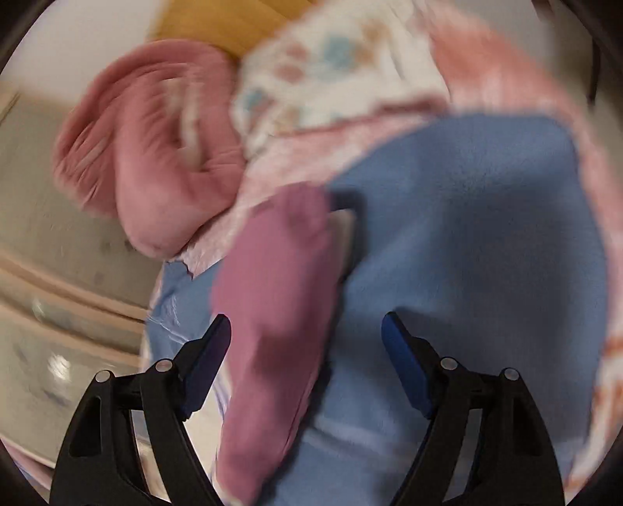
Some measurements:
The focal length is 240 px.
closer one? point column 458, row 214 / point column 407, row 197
Point column 458, row 214.
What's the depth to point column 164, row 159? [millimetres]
288 mm.
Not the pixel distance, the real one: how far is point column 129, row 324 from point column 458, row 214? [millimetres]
1141 mm.
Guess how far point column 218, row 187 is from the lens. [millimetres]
326 mm.
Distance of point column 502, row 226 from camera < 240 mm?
Yes.
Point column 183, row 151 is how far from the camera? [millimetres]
312 mm.
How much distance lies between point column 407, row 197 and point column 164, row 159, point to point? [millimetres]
328 mm.
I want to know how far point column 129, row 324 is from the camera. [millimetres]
796 mm.
